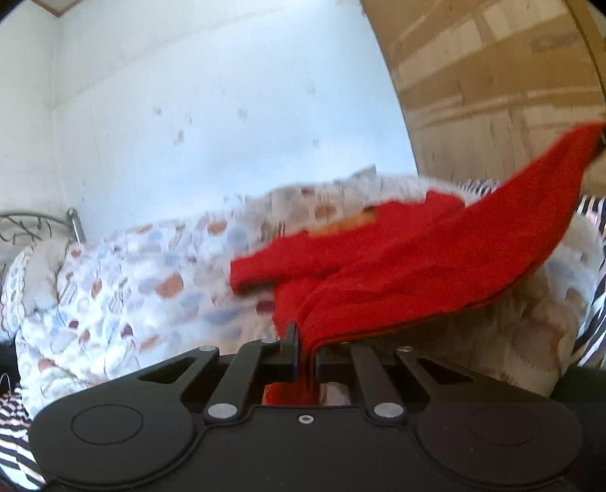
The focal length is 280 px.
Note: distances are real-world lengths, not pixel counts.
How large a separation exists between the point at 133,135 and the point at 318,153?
3.973 ft

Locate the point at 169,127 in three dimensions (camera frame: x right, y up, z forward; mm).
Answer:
(-855, 832, 1478)

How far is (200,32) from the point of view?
51.94 inches

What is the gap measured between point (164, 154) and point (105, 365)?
1.50 metres

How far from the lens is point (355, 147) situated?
166.0 centimetres

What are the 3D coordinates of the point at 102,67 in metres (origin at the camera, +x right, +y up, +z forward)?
(-1.464, 1.380, 1.257)

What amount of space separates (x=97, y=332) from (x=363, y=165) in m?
1.64

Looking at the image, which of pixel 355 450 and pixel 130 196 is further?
pixel 130 196

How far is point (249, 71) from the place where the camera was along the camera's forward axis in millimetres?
1452

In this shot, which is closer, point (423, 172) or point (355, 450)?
point (355, 450)

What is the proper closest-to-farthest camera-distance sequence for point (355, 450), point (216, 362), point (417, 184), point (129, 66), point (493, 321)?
point (355, 450)
point (216, 362)
point (493, 321)
point (417, 184)
point (129, 66)

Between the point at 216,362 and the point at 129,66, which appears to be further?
the point at 129,66

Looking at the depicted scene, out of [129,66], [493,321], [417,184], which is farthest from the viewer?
[129,66]

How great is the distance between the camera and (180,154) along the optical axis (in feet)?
5.03

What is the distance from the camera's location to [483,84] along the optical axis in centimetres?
85.0

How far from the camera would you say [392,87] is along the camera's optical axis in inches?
61.89

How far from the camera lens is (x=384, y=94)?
158.2 centimetres

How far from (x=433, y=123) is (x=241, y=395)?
5.506 feet

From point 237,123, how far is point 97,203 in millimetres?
1097

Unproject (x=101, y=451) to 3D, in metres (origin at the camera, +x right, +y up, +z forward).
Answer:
(-0.042, -0.039, 0.036)

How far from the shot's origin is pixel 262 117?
154.6 centimetres

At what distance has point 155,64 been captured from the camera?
1.34 metres

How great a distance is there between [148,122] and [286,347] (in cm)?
190.4
